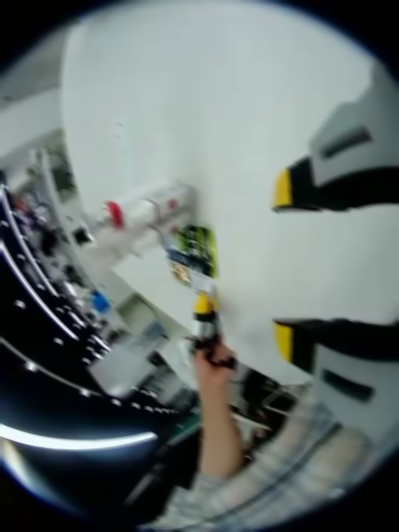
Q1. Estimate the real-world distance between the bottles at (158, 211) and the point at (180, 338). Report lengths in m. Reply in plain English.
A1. 2.05 m or so.

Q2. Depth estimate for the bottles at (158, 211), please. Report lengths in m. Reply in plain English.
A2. 0.22 m or so.

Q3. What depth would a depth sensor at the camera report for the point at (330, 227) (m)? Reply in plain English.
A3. Approximately 0.16 m.

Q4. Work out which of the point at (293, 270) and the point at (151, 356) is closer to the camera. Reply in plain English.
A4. The point at (293, 270) is closer to the camera.

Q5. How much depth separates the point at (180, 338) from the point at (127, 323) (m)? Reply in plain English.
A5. My estimate is 1.26 m.

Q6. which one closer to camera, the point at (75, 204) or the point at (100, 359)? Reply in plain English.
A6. Pretty sure it's the point at (75, 204).

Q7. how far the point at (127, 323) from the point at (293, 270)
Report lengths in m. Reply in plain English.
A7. Estimated: 3.65 m.

